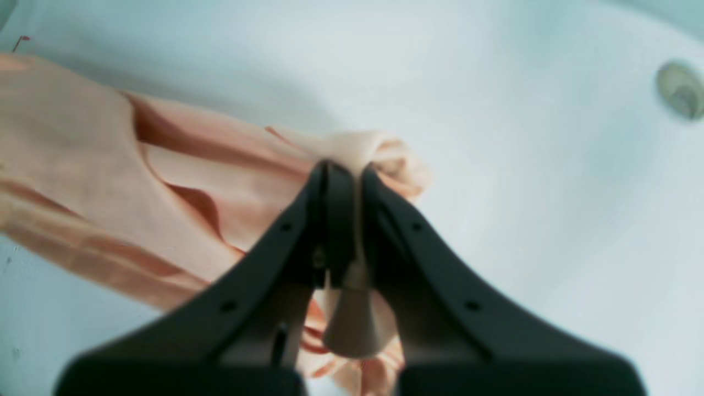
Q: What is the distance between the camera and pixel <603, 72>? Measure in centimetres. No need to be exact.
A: 30
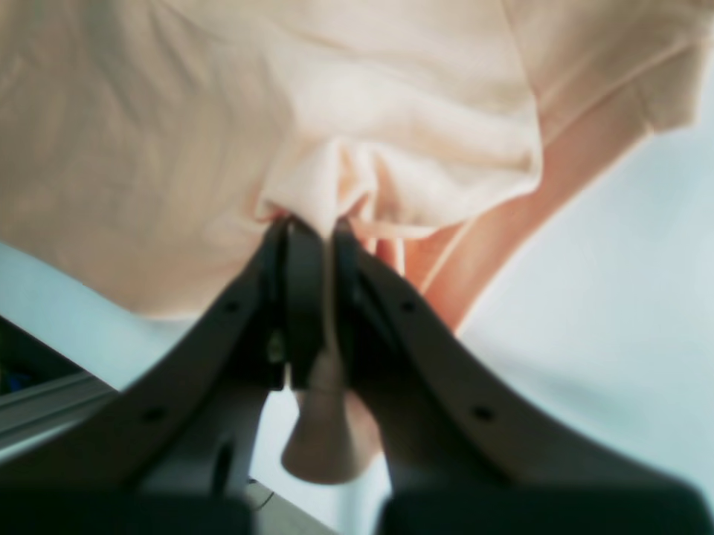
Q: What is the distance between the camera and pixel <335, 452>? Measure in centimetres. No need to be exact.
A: 10
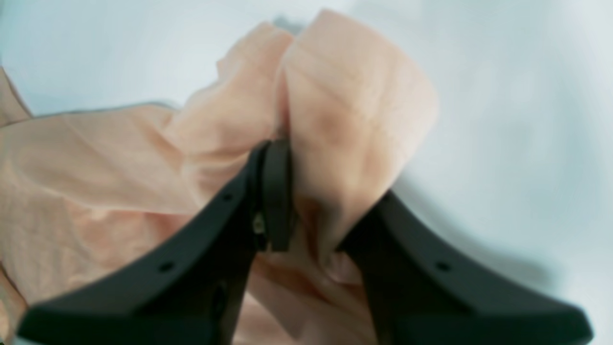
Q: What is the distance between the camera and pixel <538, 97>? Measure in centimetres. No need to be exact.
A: 12
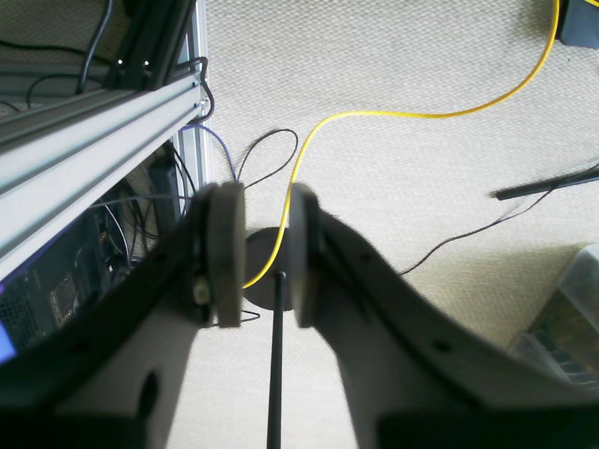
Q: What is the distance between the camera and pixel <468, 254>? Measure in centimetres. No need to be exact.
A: 79
